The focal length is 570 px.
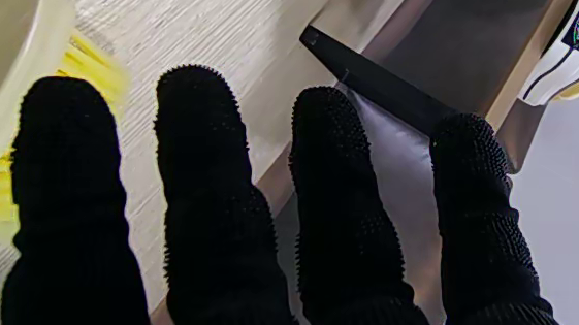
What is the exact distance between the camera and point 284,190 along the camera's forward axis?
56.7 cm

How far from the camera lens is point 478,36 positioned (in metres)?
0.657

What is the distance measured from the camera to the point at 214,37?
0.319 metres

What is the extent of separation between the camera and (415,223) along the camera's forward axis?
573 millimetres

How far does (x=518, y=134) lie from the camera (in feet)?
1.940

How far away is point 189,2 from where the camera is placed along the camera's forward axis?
0.275 m

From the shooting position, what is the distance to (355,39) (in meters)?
0.595

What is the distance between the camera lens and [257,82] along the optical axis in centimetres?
42.0

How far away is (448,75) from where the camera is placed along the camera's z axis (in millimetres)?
631
